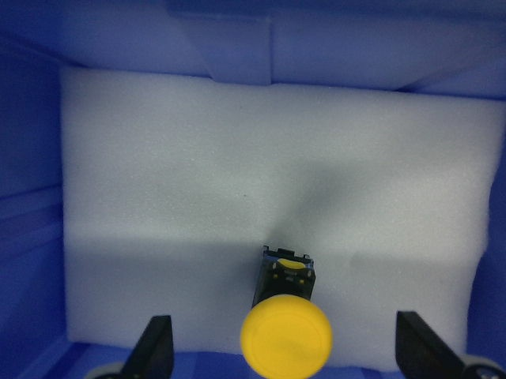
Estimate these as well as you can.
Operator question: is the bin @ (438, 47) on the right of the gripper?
yes
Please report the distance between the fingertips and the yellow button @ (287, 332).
0.4 in
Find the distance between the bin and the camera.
5.0 in
